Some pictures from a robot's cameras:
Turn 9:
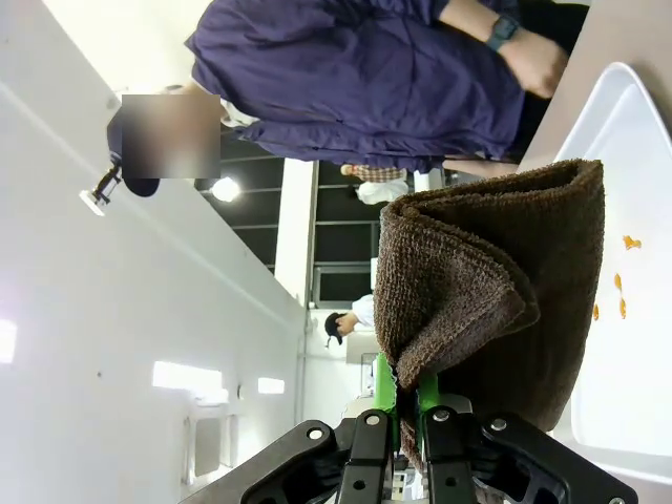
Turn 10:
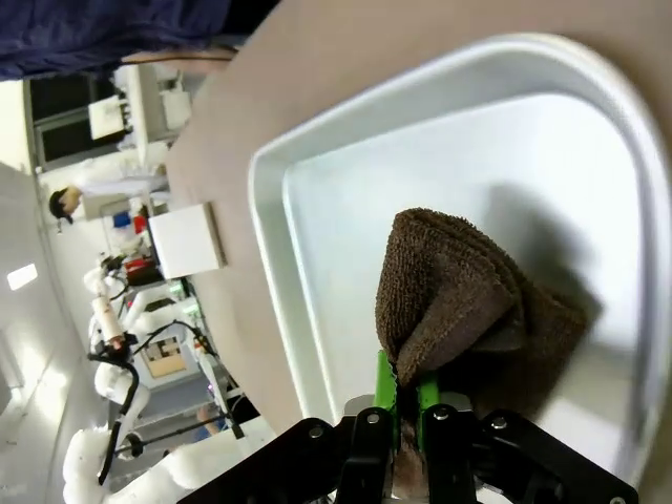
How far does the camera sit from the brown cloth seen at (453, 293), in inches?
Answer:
4.4
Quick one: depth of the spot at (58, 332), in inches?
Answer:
153.6
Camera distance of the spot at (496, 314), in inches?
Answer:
4.2
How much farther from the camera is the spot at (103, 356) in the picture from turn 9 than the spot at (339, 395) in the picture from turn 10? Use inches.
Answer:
58.7
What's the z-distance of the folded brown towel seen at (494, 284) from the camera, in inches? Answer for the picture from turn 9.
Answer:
3.8
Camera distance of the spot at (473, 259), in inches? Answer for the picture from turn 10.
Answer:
4.2
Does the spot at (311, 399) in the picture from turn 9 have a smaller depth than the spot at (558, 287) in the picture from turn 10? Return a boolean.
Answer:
false
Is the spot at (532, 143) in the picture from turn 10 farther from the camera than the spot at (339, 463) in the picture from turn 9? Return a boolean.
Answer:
true
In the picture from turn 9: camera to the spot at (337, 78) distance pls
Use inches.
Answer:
22.9
